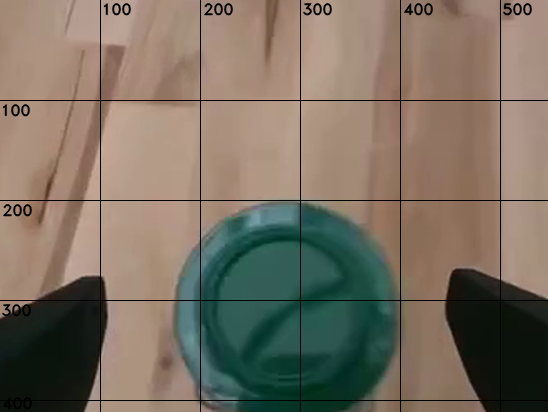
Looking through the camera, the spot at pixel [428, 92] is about 24 cm away.
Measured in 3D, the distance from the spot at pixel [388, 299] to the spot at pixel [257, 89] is 16 cm.
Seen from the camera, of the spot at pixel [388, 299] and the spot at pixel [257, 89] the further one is the spot at pixel [257, 89].
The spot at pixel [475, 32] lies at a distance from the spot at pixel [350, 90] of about 6 cm.
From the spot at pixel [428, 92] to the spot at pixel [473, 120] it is 2 cm.
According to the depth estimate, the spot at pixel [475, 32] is 25 cm from the camera.
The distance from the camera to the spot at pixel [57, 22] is 26 cm.
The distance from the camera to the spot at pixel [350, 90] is 24 cm.
